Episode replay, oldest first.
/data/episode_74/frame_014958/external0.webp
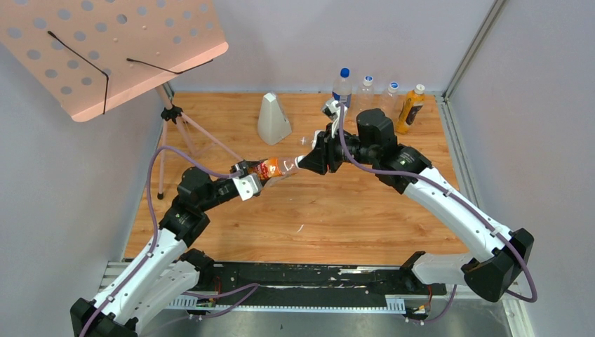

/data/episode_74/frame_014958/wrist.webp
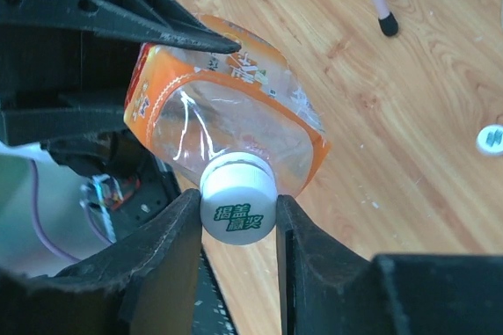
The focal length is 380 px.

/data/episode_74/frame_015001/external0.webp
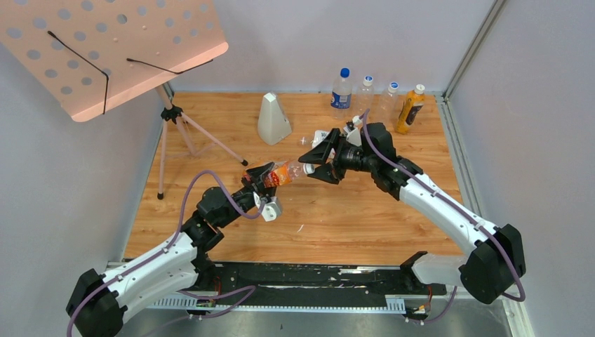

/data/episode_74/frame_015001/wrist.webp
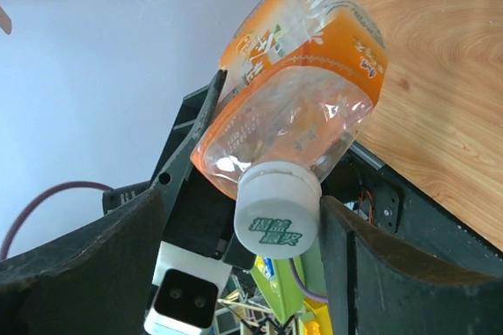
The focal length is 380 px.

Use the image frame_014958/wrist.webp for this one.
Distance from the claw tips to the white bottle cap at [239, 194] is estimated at 1.6 cm.
